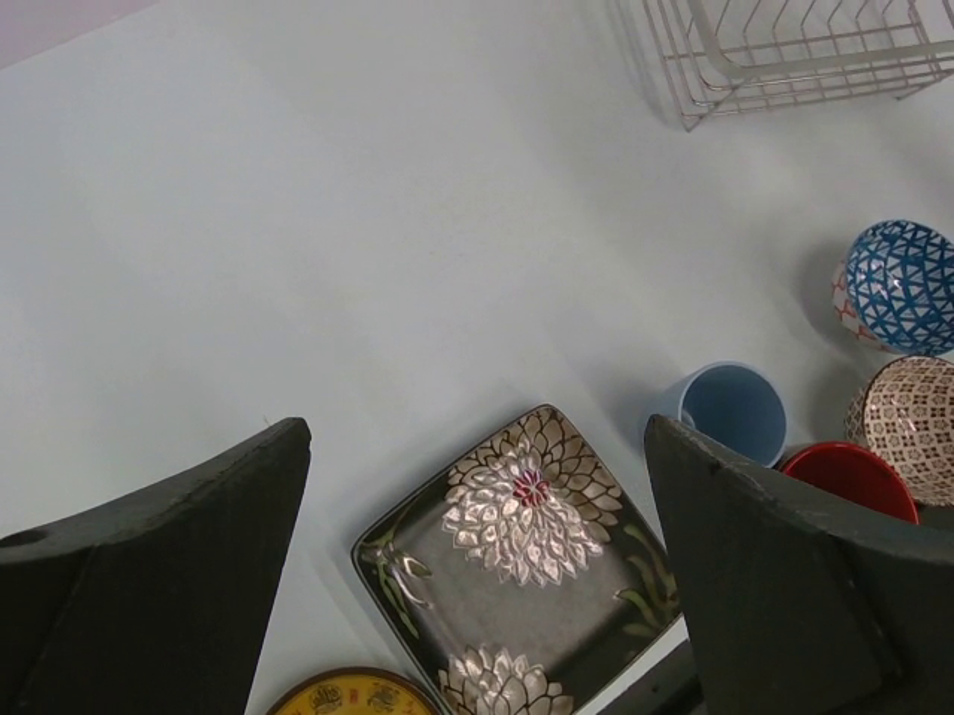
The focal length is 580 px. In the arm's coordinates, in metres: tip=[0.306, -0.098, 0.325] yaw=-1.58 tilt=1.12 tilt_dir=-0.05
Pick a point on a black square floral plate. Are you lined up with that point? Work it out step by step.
Black square floral plate: pixel (517, 577)
Where the gripper would land if lowered vertically: (443, 479)
Gap right in the picture ~ 0.058 m
Gap up in the picture ~ -0.071 m
Picture right, in the arm's axes = (cos(yaw), sin(yaw)) = (cos(-1.58), sin(-1.58)) = (-0.009, -1.000)
Picture up, in the arm's axes = (-sin(yaw), cos(yaw)) = (1.000, -0.009)
Move = gap right * picture right + gap up * picture up = 0.058 * (-0.009, -1.000) + (-0.071) * (1.000, -0.009) = (-0.072, -0.057) m
Target = tip + move = (0.306, -0.098) + (-0.072, -0.057) = (0.234, -0.155) m
Length of the move = sqrt((-0.072)**2 + (-0.057)**2) = 0.092 m
Lined up (within 0.02 m)? 0.092 >= 0.02, so no
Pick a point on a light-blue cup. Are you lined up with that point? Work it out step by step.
Light-blue cup: pixel (726, 401)
Where the gripper would land if lowered vertically: (443, 479)
Gap right in the picture ~ 0.204 m
Gap up in the picture ~ 0.053 m
Picture right, in the arm's axes = (cos(yaw), sin(yaw)) = (cos(-1.58), sin(-1.58)) = (-0.009, -1.000)
Picture up, in the arm's axes = (-sin(yaw), cos(yaw)) = (1.000, -0.009)
Move = gap right * picture right + gap up * picture up = 0.204 * (-0.009, -1.000) + 0.053 * (1.000, -0.009) = (0.051, -0.204) m
Target = tip + move = (0.306, -0.098) + (0.051, -0.204) = (0.357, -0.302) m
Length of the move = sqrt(0.051**2 + (-0.204)**2) = 0.210 m
Lined up (within 0.02 m)? 0.210 >= 0.02, so no
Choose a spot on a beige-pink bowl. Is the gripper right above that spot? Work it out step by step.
Beige-pink bowl: pixel (899, 417)
Where the gripper would land if lowered vertically: (443, 479)
Gap right in the picture ~ 0.354 m
Gap up in the picture ~ 0.044 m
Picture right, in the arm's axes = (cos(yaw), sin(yaw)) = (cos(-1.58), sin(-1.58)) = (-0.009, -1.000)
Picture up, in the arm's axes = (-sin(yaw), cos(yaw)) = (1.000, -0.009)
Move = gap right * picture right + gap up * picture up = 0.354 * (-0.009, -1.000) + 0.044 * (1.000, -0.009) = (0.041, -0.354) m
Target = tip + move = (0.306, -0.098) + (0.041, -0.354) = (0.347, -0.452) m
Length of the move = sqrt(0.041**2 + (-0.354)**2) = 0.356 m
Lined up (within 0.02 m)? 0.356 >= 0.02, so no
